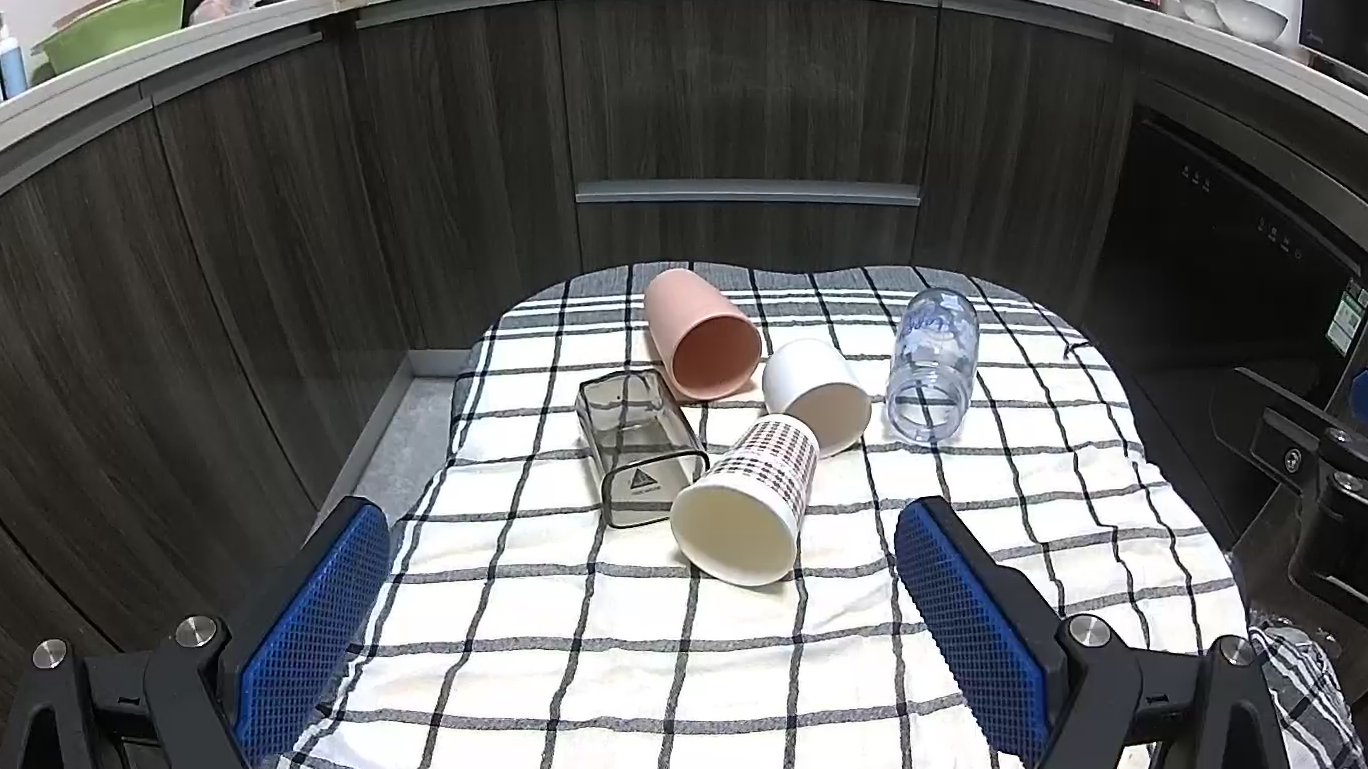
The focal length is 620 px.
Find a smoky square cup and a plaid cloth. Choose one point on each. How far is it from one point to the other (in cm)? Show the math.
Smoky square cup: at (640, 445), depth ≈ 36.9 cm
Plaid cloth: at (650, 750), depth ≈ 24.9 cm
Difference across the image ≈ 13.5 cm
Depth difference = 36.9 - 24.9 = 12.0 cm
Distance = sqrt(difference across the image^2 + depth difference^2) = sqrt(13.5^2 + 12.0^2) = 18.1 cm
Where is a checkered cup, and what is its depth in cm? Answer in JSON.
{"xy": [747, 500], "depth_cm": 30.7}
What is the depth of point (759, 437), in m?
0.361
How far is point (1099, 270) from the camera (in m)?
0.952
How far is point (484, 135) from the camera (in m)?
0.967
